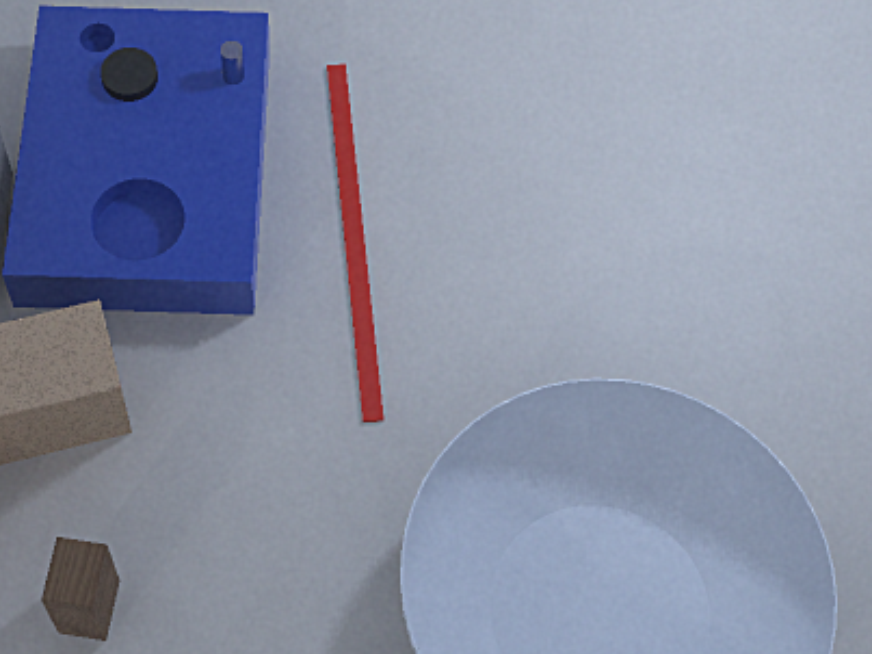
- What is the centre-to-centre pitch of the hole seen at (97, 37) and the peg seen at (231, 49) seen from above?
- about 88 mm
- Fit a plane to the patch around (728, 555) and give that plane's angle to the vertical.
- about 63 degrees
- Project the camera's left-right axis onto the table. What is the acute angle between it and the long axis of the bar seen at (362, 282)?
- about 84 degrees
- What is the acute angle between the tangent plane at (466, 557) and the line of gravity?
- about 62 degrees
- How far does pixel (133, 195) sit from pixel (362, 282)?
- about 144 mm
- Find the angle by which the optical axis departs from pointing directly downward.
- about 27 degrees
